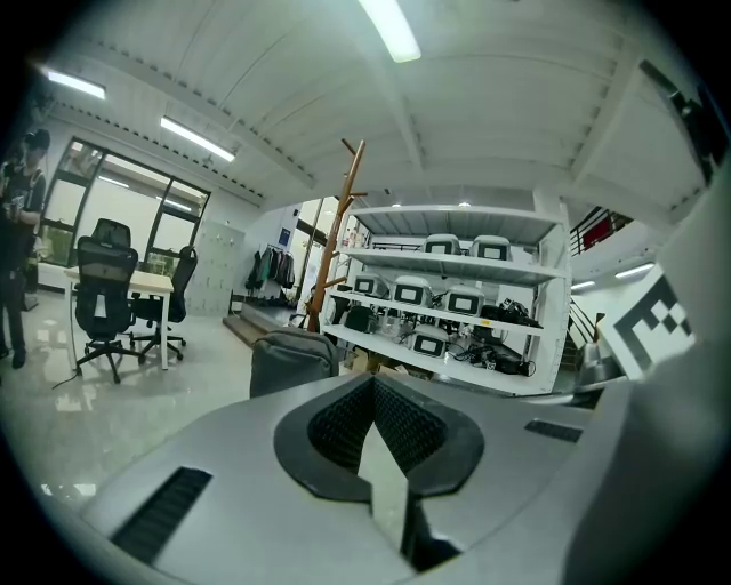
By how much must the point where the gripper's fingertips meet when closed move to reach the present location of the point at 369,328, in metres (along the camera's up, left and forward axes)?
(-0.300, 0.008, 1.481)

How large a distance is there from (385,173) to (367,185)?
0.309 m

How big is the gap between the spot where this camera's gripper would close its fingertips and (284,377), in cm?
43.0

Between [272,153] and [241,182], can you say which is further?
[241,182]

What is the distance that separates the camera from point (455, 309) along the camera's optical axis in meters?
1.182

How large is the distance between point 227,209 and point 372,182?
305.1cm

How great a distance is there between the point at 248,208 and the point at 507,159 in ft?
15.007

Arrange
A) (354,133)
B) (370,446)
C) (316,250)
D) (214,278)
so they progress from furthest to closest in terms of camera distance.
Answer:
(316,250) → (214,278) → (354,133) → (370,446)

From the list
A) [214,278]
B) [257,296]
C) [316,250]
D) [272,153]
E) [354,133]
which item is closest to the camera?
[354,133]

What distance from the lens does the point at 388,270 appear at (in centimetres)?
186.0

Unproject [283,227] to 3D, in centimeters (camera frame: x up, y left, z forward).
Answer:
(162.4, 219.9, 400.8)

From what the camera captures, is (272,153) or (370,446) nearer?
(370,446)

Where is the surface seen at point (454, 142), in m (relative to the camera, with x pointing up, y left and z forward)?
(1.516, -0.859, 1.317)

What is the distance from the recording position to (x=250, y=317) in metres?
2.768

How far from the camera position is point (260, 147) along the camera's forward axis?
5.316ft

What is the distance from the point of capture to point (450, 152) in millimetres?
1461

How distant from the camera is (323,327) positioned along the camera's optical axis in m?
1.468

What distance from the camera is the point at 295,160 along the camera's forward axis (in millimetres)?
2055

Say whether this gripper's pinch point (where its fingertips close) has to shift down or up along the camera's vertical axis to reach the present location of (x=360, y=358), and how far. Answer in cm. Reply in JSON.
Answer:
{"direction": "down", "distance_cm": 50.3}

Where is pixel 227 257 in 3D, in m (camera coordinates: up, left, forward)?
(0.629, 2.662, 2.671)

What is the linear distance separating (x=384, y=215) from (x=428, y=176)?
900 mm

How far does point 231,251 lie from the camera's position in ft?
8.886

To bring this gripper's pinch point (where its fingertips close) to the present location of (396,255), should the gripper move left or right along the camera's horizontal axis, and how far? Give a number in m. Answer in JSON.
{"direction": "right", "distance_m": 0.197}

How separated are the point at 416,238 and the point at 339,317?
124.5 cm

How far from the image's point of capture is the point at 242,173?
236.1cm

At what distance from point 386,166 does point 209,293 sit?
140.93 inches

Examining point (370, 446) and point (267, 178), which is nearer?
point (370, 446)
